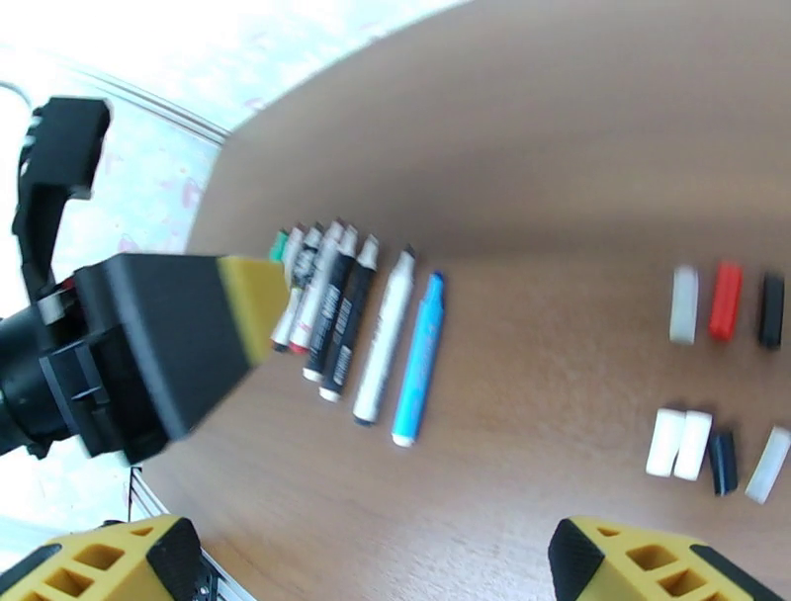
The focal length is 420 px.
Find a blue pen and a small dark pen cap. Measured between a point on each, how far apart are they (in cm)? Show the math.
Blue pen: pixel (432, 305), depth ≈ 28.9 cm
Small dark pen cap: pixel (721, 443), depth ≈ 14.6 cm
Gap across the image ≈ 15.3 cm
Depth gap = 28.9 − 14.6 = 14.3 cm
Distance = √(gap across the image² + depth gap²) = √(15.3² + 14.3²) = 20.9 cm
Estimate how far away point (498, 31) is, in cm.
32.0
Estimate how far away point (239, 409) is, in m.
0.45
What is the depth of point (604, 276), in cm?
22.1
